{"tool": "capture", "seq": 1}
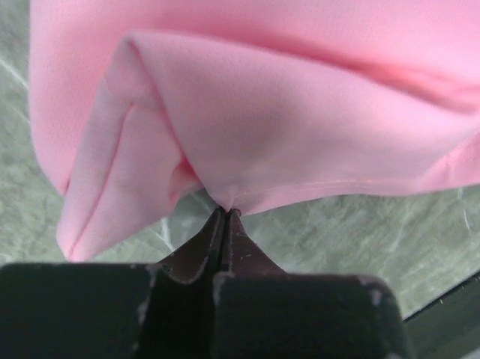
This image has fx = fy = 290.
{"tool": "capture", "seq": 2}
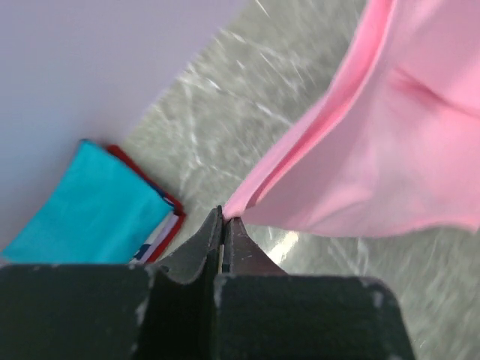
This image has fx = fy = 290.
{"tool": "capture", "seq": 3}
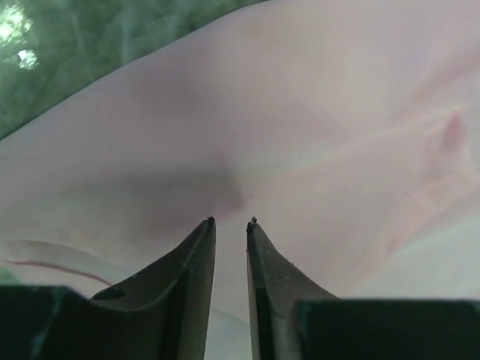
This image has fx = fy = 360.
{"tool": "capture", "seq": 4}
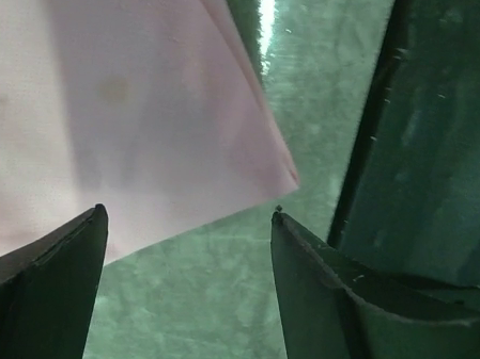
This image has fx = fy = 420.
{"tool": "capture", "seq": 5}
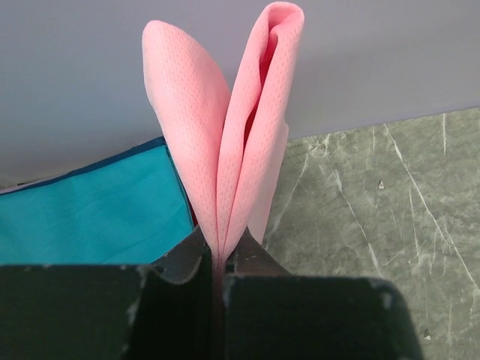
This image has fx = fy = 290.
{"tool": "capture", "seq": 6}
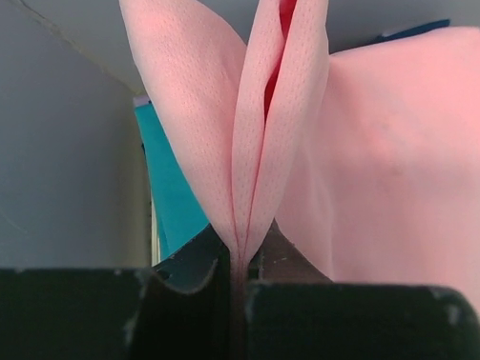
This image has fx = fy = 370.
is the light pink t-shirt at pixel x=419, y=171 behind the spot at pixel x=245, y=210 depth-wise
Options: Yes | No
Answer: Yes
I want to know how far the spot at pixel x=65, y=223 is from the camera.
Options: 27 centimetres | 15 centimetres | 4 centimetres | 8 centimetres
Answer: 27 centimetres
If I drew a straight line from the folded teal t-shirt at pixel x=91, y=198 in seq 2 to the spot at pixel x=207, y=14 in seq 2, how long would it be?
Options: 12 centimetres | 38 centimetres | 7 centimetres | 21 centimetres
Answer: 38 centimetres
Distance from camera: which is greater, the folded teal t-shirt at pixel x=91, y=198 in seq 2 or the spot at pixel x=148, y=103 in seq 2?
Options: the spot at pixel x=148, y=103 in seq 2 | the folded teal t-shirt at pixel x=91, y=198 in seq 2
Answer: the spot at pixel x=148, y=103 in seq 2
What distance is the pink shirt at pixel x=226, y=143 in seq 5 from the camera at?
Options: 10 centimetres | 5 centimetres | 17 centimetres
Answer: 10 centimetres
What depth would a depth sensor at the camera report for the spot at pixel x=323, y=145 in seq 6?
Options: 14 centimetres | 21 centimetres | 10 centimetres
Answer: 21 centimetres
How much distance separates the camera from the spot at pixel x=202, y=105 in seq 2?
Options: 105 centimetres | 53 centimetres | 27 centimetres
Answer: 53 centimetres
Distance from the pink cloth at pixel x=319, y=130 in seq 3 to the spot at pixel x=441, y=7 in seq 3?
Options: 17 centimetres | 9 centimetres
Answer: 9 centimetres
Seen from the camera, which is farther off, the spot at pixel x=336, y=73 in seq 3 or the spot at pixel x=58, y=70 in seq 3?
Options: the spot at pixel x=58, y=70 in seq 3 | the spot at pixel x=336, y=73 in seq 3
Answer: the spot at pixel x=336, y=73 in seq 3
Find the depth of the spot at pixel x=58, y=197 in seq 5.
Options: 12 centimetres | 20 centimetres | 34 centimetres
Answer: 34 centimetres
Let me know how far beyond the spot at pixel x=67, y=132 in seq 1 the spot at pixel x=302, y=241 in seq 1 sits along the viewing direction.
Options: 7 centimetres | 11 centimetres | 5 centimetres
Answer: 7 centimetres
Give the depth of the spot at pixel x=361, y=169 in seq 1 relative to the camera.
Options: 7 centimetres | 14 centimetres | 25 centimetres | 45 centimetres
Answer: 14 centimetres
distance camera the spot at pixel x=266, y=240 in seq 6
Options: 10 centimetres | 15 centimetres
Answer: 10 centimetres
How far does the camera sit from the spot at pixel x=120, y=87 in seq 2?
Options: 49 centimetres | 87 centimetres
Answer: 49 centimetres
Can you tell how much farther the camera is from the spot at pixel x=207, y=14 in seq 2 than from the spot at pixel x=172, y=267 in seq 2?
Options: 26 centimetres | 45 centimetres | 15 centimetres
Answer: 45 centimetres
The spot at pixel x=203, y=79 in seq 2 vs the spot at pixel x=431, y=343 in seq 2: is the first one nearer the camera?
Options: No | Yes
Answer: No
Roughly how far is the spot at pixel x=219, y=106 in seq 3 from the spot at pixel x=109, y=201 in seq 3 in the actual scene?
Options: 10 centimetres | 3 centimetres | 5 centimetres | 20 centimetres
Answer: 5 centimetres
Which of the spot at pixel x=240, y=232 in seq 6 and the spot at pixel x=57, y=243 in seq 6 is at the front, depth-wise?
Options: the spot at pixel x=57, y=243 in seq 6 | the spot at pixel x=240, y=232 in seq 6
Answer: the spot at pixel x=240, y=232 in seq 6
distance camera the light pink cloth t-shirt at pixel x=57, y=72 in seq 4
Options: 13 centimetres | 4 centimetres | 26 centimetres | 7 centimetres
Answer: 13 centimetres
